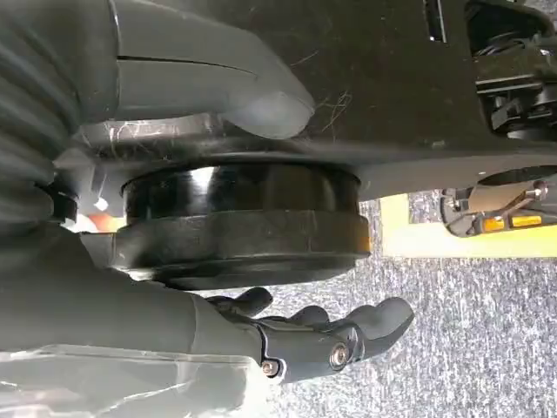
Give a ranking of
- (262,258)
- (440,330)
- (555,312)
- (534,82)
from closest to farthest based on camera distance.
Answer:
(262,258) → (534,82) → (555,312) → (440,330)

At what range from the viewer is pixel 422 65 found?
105 millimetres

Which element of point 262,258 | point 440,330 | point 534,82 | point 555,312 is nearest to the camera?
point 262,258

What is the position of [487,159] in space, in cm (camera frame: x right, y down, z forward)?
(6.5, -1.5, 11.2)

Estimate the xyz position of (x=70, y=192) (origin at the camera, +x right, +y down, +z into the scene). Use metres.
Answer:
(-0.063, -0.005, 0.120)

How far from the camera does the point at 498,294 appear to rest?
0.31 m

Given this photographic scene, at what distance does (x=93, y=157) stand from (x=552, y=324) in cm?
34.1

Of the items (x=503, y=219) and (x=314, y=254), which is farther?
(x=503, y=219)

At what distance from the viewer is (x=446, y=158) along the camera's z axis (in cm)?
10.5

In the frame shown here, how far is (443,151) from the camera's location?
0.10m

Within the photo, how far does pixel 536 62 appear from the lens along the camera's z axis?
108 mm

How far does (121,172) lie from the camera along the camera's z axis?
0.332ft

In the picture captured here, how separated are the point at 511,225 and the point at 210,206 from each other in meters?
0.30

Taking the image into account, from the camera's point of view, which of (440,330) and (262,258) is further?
(440,330)

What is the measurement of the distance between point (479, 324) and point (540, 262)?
76 millimetres

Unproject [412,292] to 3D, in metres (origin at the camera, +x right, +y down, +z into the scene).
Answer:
(0.137, 0.084, 0.371)

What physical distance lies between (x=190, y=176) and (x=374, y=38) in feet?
0.20

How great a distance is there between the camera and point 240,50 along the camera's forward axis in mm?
79

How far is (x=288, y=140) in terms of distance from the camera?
9.3cm

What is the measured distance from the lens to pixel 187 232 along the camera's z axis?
9.2cm

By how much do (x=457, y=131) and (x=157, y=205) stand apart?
8.5 centimetres

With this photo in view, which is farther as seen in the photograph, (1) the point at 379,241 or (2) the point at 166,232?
(1) the point at 379,241
